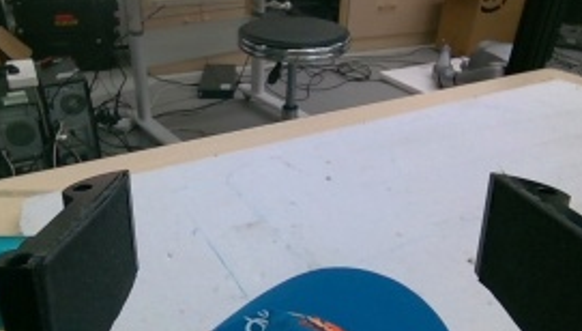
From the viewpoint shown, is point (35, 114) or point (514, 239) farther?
point (35, 114)

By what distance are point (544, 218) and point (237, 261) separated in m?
0.293

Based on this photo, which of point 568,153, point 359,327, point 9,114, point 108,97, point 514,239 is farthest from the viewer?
point 108,97

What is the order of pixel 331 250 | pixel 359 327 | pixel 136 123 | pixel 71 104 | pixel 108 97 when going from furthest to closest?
pixel 108 97 → pixel 136 123 → pixel 71 104 → pixel 331 250 → pixel 359 327

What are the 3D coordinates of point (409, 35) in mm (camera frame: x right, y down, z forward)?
(815, -903, 3317)

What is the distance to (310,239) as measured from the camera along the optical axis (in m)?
0.383

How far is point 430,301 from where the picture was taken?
1.076ft

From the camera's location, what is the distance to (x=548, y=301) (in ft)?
0.264

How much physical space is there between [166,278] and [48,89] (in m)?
1.433

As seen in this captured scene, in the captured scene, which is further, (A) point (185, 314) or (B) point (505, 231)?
(A) point (185, 314)

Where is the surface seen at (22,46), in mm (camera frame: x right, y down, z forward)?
(-1424, -633, 2390)

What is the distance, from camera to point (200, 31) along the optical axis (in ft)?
6.493

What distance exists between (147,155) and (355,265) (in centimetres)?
28.1

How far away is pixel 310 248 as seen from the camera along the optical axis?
0.372 meters

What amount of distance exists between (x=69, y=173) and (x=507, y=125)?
52.2cm

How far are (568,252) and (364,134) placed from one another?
493mm

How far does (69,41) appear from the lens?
256.2cm

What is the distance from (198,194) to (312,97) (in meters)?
2.017

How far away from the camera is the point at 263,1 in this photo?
6.933ft

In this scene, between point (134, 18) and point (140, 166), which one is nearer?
point (140, 166)

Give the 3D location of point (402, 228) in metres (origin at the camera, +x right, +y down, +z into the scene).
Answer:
(0.094, 0.054, 0.402)

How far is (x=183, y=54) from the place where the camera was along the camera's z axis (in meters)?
1.980

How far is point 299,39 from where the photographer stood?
124.8 centimetres
